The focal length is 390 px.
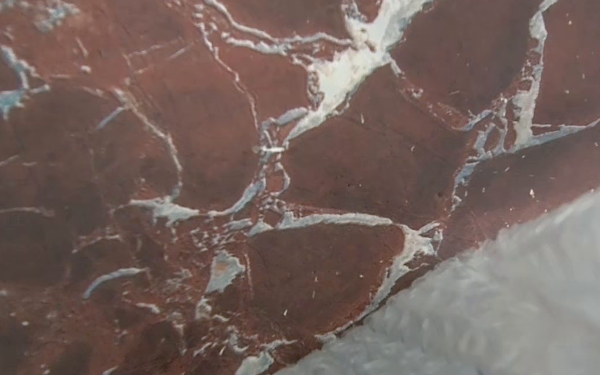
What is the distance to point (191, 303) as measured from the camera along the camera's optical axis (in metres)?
0.125

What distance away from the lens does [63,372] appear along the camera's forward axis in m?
0.113

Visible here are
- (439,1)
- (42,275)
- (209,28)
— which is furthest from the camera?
(439,1)

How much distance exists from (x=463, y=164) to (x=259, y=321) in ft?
0.325

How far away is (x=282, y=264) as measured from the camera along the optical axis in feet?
0.439

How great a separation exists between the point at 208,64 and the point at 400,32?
0.240 ft

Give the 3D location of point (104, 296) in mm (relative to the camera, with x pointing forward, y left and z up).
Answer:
(118, 59, -31)

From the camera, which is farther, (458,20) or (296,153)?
(458,20)

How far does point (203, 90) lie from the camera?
0.435 ft

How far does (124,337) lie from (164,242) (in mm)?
30

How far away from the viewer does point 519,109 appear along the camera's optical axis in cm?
16.8

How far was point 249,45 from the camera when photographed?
138 mm

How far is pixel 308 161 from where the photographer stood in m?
0.140

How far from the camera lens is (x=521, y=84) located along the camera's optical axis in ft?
0.554

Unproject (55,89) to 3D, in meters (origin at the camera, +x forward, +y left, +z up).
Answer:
(0.121, 0.071, 0.026)

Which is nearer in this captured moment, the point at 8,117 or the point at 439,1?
the point at 8,117

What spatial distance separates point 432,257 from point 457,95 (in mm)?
62

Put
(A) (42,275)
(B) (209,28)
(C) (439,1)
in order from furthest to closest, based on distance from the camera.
(C) (439,1) > (B) (209,28) > (A) (42,275)

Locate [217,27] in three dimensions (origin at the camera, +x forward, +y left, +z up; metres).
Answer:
(0.136, 0.026, 0.048)

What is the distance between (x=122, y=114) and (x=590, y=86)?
0.649 ft

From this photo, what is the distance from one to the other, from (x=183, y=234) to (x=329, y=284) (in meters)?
0.053

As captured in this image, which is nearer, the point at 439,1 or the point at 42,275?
the point at 42,275

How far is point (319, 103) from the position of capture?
0.143 m
